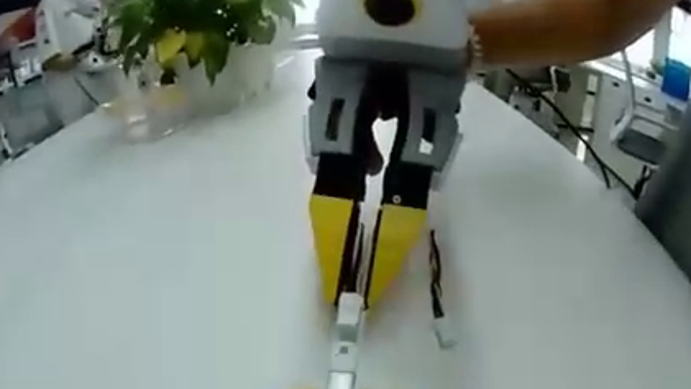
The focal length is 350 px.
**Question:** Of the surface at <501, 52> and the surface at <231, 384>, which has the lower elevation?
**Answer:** surface at <231, 384>

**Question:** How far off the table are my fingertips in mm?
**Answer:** 33

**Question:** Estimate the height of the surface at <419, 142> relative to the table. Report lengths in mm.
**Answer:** 86

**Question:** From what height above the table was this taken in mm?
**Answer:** 145

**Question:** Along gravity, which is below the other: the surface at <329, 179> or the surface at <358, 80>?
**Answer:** surface at <329, 179>

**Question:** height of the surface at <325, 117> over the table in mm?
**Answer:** 96

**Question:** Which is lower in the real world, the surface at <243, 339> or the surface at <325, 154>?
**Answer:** surface at <243, 339>

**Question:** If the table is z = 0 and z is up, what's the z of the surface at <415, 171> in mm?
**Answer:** 75

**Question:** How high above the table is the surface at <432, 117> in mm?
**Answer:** 95

